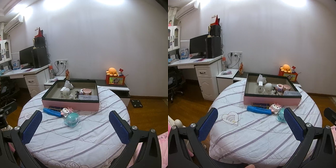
For this image, is the spot at [100, 80] less than 0.97 meters away from the camera? No
Could you work out the distance between the pink box at [70, 105] and the white quilt at [79, 139]? Answer in a sentence. As the crow flies, the pink box at [70, 105] to the white quilt at [79, 139] is 0.17 meters.
For the pink box at [70, 105] and the white quilt at [79, 139], how much farther from the camera is the first? Answer in a sentence. Relative to the camera, the pink box at [70, 105] is deeper than the white quilt at [79, 139] by 0.13 meters.
Does the spot at [118, 91] lie beyond 2.3 meters of the camera? No
